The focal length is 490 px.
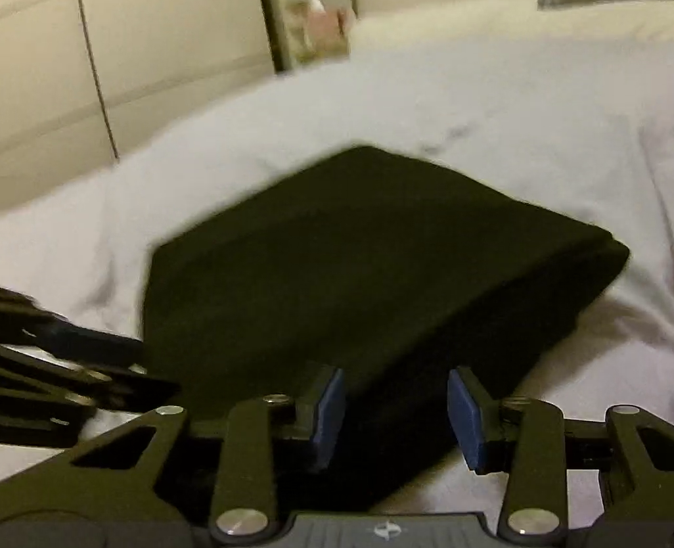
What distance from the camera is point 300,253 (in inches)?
10.18

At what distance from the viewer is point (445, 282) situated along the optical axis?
7.81 inches

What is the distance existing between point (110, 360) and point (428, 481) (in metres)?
0.163

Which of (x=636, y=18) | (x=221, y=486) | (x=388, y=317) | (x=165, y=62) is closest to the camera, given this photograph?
(x=221, y=486)

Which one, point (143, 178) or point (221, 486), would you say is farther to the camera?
point (143, 178)

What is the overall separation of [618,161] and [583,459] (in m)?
0.300

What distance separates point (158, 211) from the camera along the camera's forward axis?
0.544 meters

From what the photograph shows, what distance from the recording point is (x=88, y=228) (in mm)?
696

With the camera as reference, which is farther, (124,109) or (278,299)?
(124,109)

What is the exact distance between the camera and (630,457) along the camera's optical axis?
6.5 cm

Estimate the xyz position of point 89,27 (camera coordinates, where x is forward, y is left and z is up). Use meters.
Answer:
(2.025, 1.281, 1.213)

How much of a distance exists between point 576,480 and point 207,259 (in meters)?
0.235

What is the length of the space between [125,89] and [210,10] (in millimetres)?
600

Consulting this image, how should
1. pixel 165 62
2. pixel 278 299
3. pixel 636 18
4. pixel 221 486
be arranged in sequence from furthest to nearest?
pixel 165 62
pixel 636 18
pixel 278 299
pixel 221 486

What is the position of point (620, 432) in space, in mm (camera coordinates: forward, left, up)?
(74, -50, -29)

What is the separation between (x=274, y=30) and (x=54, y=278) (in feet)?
7.691

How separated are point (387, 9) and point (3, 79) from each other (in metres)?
1.917

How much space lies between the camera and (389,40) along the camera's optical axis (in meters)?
1.391

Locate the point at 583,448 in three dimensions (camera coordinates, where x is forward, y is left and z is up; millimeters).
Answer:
(81, -46, -34)

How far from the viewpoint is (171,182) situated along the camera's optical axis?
0.580m

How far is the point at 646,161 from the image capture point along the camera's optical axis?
11.61 inches

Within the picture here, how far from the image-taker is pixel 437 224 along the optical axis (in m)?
0.239

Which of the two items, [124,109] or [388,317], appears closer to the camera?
[388,317]
